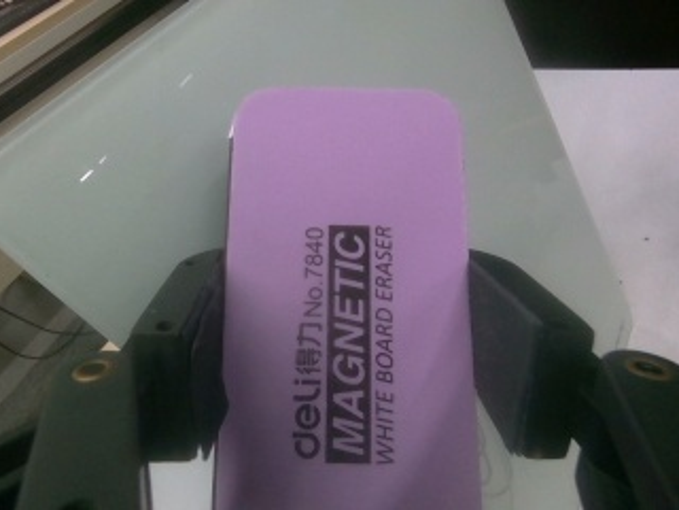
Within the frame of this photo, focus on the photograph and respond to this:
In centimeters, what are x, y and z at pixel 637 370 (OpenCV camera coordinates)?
(4.1, 1.6, 6.8)

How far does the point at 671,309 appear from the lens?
1.067 feet

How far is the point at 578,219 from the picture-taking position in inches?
10.52

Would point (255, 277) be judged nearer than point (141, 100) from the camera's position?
Yes

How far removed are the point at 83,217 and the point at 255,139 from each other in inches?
1.77

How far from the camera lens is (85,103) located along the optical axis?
99 mm

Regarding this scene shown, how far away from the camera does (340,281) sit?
0.267ft

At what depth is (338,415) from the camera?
7.7cm

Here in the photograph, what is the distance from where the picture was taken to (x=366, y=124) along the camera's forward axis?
8.8 cm

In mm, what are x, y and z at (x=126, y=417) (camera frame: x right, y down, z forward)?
(-26, 20, 53)

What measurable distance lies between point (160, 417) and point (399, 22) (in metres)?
0.16

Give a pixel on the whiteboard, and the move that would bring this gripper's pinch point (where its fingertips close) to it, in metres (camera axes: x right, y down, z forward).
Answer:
[168, 139], offset (-0.042, -0.036, -0.003)

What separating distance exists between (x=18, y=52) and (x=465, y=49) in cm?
131.0

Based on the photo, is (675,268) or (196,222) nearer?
(196,222)

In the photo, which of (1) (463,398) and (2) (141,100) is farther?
(2) (141,100)

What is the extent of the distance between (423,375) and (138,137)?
0.273 feet

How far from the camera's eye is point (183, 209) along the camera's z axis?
113 millimetres

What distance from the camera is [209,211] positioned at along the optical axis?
11.7 centimetres

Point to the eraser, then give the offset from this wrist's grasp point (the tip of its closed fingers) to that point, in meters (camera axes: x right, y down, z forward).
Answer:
(346, 179), offset (0.002, -0.021, -0.028)
